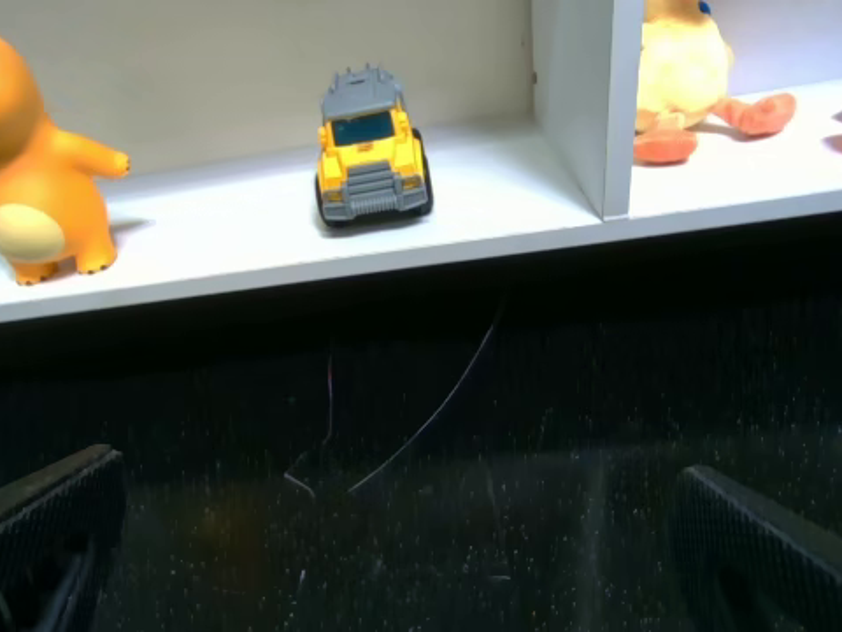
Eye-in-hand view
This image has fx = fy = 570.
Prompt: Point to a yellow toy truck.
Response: (372, 150)

